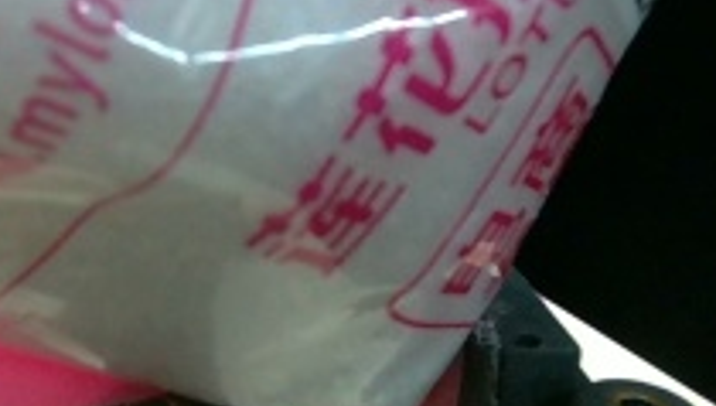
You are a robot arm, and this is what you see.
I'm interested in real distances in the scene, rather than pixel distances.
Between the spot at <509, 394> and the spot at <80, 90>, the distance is 52 mm.
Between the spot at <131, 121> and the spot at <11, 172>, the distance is 8 mm.
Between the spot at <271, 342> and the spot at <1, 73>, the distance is 31 mm.
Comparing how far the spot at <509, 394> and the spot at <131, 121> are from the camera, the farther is the spot at <509, 394>.
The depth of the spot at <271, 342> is 62 mm.
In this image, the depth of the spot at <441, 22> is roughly 52 mm.
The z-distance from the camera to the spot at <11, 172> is 45 mm.
